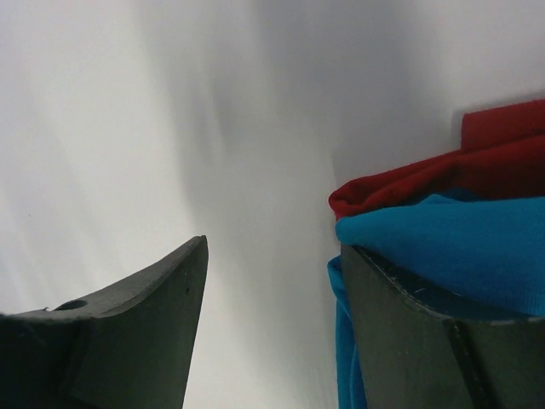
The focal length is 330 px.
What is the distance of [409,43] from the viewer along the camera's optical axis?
0.122 meters

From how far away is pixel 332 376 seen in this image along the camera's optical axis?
0.592 ft

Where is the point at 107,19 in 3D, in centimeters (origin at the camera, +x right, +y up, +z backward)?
(-8.9, 9.9, -17.4)

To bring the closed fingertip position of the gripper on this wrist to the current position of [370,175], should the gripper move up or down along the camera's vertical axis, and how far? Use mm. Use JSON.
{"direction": "up", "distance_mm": 30}

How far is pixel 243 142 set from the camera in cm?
16.2

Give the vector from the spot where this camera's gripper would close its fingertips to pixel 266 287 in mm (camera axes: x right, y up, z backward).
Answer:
(-4, -27, -32)

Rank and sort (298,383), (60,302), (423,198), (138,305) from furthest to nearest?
(60,302) → (298,383) → (423,198) → (138,305)

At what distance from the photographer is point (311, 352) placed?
0.182m

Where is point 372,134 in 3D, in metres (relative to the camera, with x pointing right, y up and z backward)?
(0.039, 0.030, -0.136)

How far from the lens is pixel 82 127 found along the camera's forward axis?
0.204 m

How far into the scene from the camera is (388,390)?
0.089 meters

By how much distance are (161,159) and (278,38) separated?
0.091 metres

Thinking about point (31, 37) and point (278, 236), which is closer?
point (278, 236)

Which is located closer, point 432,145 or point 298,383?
point 432,145

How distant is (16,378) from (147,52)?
0.537 feet

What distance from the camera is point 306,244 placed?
0.164 meters

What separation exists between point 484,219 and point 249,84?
109 millimetres

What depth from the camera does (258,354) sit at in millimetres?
199

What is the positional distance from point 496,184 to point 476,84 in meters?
0.036

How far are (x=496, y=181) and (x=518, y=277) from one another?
0.033 meters

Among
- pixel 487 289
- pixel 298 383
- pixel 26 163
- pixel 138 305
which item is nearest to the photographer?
pixel 138 305

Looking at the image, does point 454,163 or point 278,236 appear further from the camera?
point 278,236

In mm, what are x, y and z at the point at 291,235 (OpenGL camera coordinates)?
(8, -14, -165)

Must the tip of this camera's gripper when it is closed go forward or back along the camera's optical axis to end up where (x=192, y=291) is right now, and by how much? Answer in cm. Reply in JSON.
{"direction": "back", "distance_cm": 2.6}

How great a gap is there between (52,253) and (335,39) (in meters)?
0.257

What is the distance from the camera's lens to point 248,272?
0.184m

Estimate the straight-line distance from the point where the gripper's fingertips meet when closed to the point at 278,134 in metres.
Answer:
0.050
